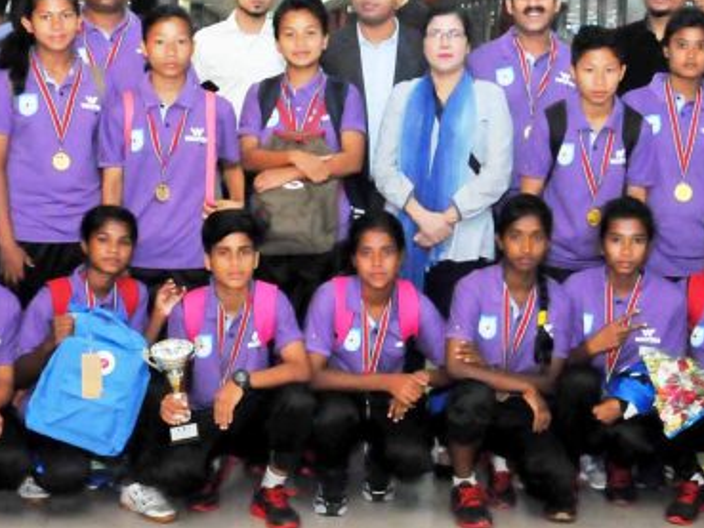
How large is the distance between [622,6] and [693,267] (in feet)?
43.3

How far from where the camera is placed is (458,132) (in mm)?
4765

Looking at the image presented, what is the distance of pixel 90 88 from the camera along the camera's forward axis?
15.3 ft

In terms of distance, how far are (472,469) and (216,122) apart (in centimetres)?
147

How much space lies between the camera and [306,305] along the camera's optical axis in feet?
16.0

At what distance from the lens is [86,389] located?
4228 mm

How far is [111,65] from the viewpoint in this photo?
194 inches

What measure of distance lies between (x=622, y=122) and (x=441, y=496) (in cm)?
145

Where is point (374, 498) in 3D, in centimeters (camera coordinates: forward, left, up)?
(457, -8, -78)

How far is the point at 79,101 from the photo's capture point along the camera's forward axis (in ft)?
15.2

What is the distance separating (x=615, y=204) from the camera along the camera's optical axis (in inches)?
179

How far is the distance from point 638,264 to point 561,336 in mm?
352

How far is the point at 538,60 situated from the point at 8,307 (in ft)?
7.02

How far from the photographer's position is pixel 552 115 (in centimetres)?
480

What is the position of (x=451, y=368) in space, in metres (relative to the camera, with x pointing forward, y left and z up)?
(4.54, -0.33, -0.35)

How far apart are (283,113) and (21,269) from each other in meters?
1.04

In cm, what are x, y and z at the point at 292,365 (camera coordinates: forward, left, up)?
(447, 19, -33)

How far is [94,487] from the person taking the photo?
4.55 meters
